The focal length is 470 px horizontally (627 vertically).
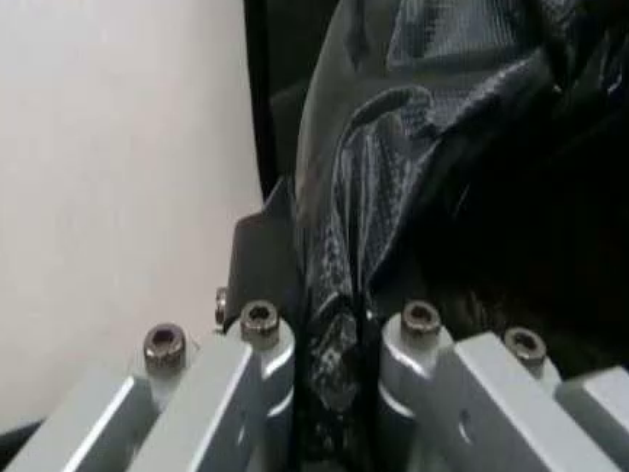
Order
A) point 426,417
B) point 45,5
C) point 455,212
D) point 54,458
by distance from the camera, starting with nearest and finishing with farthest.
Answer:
point 54,458 → point 426,417 → point 455,212 → point 45,5

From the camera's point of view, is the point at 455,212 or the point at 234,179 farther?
the point at 234,179

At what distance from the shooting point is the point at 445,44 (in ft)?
0.368

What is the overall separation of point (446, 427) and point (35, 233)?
457 millimetres

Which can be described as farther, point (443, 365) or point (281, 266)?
point (281, 266)

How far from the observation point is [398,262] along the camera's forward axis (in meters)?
0.104

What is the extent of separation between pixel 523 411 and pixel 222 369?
44mm

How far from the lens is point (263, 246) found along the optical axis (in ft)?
0.365

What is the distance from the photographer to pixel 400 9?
11.2cm

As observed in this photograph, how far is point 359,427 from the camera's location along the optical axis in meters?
0.101

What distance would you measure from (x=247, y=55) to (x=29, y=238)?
0.250 meters

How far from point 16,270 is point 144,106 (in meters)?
0.180

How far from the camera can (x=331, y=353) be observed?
0.098 metres

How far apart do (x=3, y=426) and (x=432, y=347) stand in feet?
1.895

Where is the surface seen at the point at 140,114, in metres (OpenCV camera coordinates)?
(-0.163, -0.085, 0.425)

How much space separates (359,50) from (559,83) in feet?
0.151

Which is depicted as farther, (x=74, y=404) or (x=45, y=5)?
(x=45, y=5)

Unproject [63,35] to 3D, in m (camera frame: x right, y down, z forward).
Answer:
(-0.212, -0.127, 0.376)

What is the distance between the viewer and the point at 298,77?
1.376ft

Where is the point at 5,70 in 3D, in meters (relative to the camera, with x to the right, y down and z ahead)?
(-0.260, -0.104, 0.369)

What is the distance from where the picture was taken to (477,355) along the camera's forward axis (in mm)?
77

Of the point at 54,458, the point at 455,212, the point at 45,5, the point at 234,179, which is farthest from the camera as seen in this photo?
the point at 234,179

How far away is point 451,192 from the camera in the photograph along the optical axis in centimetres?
11.5
